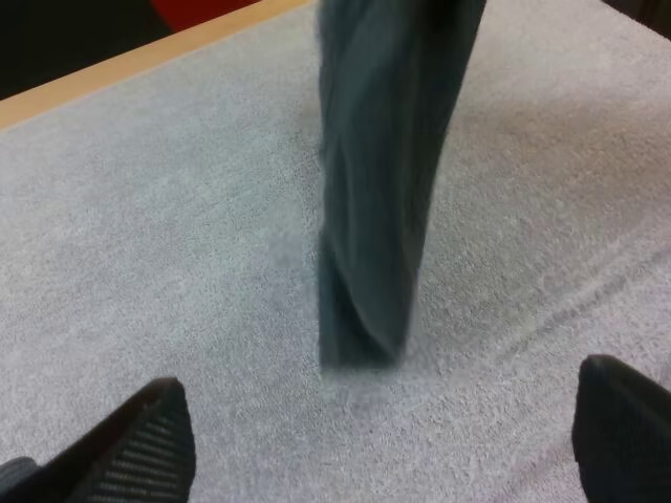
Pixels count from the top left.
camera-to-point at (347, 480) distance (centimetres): 38
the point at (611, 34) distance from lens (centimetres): 65
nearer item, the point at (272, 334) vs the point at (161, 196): point at (272, 334)
